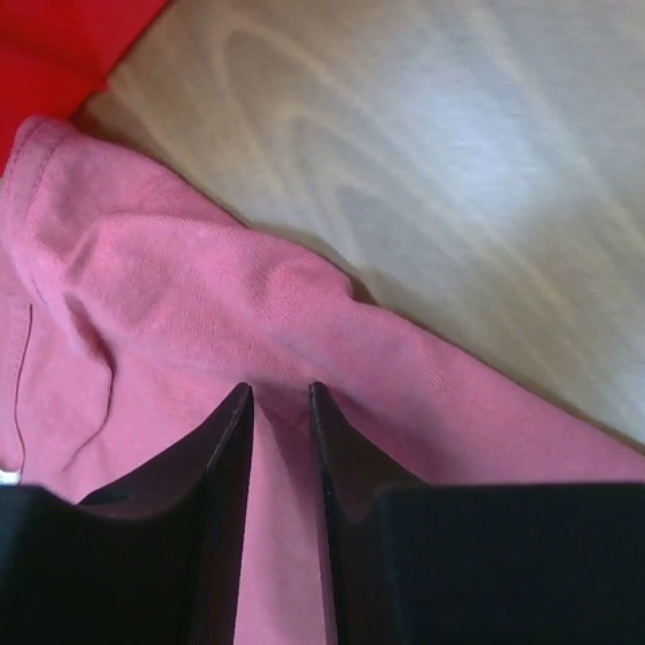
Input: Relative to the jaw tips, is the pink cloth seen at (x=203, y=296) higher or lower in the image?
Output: In the image, the pink cloth seen at (x=203, y=296) appears higher than the jaw tips.
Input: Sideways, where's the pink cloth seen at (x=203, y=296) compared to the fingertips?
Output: Approximately 22 mm left.
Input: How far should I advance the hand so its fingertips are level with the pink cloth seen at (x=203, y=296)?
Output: 25 mm along the approach axis.
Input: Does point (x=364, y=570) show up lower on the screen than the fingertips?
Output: Yes.
